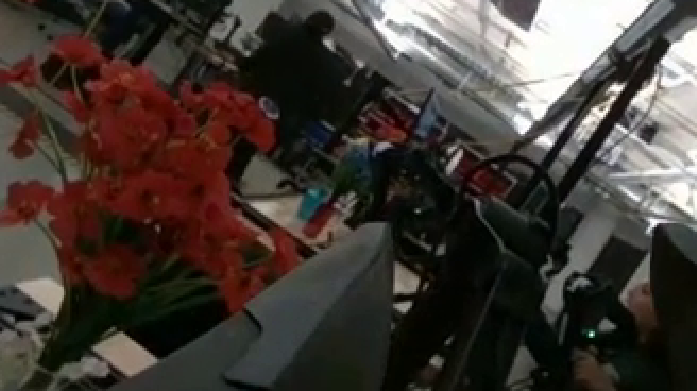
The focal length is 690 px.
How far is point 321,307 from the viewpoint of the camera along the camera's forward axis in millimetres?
78

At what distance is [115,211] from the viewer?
1.446 ft

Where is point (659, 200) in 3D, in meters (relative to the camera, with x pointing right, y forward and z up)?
(2.331, 4.879, -0.050)

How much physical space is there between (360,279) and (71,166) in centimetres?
40.7

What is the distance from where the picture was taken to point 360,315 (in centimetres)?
8.2

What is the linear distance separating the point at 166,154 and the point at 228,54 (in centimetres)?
490.0

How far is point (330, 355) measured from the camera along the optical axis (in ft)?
0.24

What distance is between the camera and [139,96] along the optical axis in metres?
0.46

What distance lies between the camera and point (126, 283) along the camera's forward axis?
1.545ft

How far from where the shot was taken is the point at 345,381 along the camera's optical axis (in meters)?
0.08

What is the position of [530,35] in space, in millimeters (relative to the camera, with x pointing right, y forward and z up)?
(1329, 4838, 1174)

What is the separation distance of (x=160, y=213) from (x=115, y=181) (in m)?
0.03

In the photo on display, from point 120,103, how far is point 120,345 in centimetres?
51.1

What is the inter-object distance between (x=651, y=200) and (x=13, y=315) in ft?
15.97

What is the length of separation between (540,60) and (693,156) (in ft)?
4.26

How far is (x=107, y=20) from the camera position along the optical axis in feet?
16.74

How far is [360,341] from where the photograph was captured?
0.271 ft

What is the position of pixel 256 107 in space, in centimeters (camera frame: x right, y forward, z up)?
(-6.7, 53.2, 6.7)
